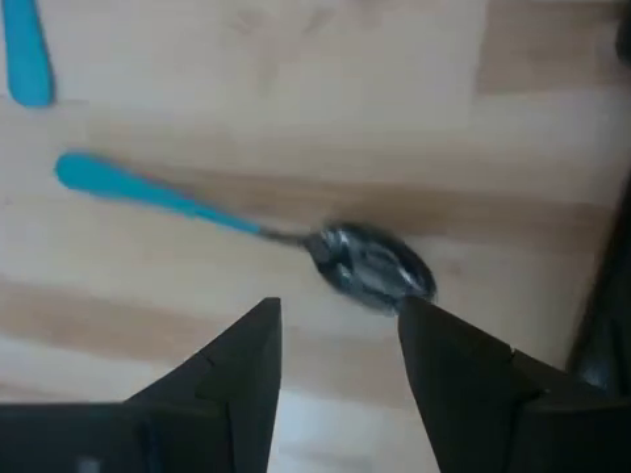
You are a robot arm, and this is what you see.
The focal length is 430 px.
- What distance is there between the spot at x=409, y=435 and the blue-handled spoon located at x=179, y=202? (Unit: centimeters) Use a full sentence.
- In the real scene, the spot at x=409, y=435 and the blue-handled spoon located at x=179, y=202 are separated by 16.4 centimeters, point to point.
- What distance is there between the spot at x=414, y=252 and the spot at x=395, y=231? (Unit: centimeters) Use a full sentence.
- In the real scene, the spot at x=414, y=252 and the spot at x=395, y=231 are separated by 1.2 centimeters, point to point.
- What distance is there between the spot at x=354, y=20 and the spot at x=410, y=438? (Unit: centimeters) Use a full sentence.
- In the real scene, the spot at x=354, y=20 and the spot at x=410, y=438 are separated by 19.8 centimeters, point to point.
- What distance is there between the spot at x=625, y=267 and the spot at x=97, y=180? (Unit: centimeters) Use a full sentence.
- In the real scene, the spot at x=625, y=267 and the spot at x=97, y=180 are separated by 22.2 centimeters, point to point.
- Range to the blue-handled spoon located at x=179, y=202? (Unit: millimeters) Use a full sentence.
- The blue-handled spoon located at x=179, y=202 is at a depth of 192 millimeters.
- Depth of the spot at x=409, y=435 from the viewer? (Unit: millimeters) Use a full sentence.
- The range from the camera to the spot at x=409, y=435 is 221 millimeters.
